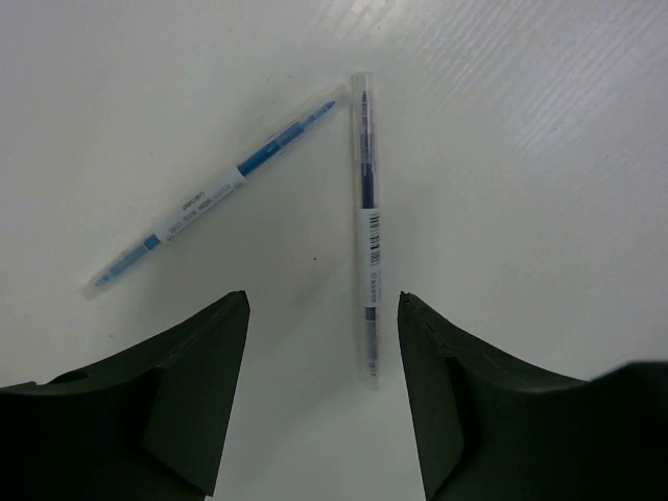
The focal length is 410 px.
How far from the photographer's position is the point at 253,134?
16.6 cm

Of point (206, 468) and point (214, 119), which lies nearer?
point (206, 468)

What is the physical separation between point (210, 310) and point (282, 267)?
0.231ft

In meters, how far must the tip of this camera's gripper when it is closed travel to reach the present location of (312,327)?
0.06

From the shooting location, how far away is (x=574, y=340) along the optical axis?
8.20 inches

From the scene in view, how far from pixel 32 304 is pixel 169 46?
0.474 ft

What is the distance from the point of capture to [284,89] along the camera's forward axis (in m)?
0.16

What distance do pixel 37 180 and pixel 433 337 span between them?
17.9 cm

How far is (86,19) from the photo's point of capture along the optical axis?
149 millimetres

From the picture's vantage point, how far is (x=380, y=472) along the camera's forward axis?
9.86 inches

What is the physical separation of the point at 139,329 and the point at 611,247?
232 mm

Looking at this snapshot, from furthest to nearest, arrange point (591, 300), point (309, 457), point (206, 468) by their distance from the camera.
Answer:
1. point (309, 457)
2. point (591, 300)
3. point (206, 468)

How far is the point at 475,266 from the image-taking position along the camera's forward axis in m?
0.19

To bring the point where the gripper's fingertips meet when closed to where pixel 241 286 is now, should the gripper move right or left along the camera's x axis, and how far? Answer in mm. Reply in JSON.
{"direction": "left", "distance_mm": 39}

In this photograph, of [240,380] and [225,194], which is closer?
[225,194]

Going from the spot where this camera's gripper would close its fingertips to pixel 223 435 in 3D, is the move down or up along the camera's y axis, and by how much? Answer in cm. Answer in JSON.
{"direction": "down", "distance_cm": 3.7}

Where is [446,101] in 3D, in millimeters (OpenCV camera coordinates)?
(43, -59, 161)

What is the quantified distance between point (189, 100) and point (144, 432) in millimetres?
130

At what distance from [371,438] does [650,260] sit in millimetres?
172

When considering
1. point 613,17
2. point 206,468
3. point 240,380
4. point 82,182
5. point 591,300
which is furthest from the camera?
point 240,380

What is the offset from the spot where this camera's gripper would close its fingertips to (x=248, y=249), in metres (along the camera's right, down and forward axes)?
(-0.034, -0.019, 0.039)

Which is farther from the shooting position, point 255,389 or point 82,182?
point 255,389

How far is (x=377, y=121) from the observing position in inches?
6.47

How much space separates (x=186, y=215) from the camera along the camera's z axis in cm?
18.1

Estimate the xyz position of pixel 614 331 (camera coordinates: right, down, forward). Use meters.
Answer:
(0.140, 0.041, 0.206)

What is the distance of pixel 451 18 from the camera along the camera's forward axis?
0.489 ft

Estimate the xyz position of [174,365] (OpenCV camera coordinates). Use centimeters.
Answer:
(-3.4, 2.4, 8.6)
